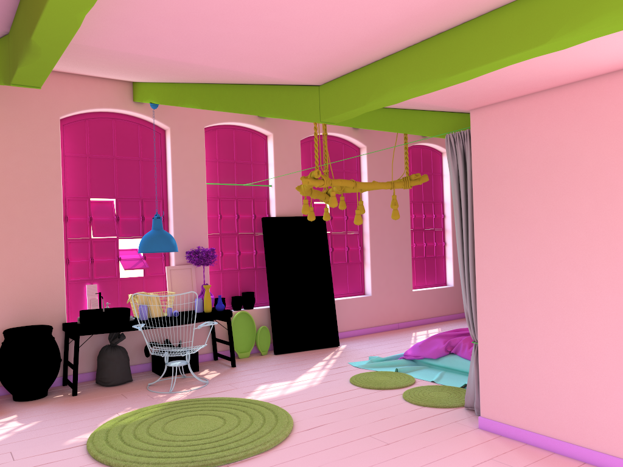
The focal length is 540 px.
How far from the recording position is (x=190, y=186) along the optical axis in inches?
321

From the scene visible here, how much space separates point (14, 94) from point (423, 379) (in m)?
6.27

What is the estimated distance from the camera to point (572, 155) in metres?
4.18

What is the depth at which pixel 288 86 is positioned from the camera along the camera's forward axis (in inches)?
171

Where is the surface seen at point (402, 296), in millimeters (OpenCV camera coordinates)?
(1792, 1118, 10628)

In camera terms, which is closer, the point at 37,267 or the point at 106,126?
the point at 37,267

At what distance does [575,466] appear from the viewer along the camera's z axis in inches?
161

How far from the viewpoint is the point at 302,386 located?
6.61m

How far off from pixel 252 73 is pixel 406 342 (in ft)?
21.3

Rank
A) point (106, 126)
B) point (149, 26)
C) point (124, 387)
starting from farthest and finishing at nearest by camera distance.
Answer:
1. point (106, 126)
2. point (124, 387)
3. point (149, 26)

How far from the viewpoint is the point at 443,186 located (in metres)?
11.7

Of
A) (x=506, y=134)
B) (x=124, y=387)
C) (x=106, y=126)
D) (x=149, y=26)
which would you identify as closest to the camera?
(x=149, y=26)

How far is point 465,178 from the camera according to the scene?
5.27 metres

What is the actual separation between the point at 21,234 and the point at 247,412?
378 centimetres

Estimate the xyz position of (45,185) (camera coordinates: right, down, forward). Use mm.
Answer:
(-3450, -709, 7009)

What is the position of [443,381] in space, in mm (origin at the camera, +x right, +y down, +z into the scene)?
(1619, 1737, 6602)

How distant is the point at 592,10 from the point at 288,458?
3.75 m

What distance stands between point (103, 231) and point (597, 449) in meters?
6.37

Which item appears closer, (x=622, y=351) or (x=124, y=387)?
(x=622, y=351)

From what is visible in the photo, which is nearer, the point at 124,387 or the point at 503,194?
the point at 503,194

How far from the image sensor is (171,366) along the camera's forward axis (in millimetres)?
6739

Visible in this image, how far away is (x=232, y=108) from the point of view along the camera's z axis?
17.0ft

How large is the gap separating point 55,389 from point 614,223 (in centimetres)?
652
